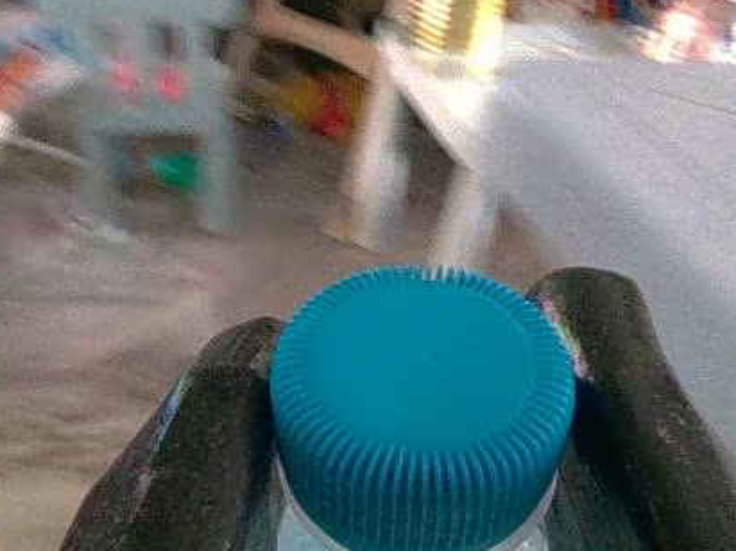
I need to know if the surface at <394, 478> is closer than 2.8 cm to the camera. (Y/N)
N
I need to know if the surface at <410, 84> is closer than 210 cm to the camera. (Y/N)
Y
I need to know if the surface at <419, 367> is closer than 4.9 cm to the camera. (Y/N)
N
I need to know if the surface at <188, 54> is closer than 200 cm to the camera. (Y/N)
Y
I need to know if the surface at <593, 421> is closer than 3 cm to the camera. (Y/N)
N
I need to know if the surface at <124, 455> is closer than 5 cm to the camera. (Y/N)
N
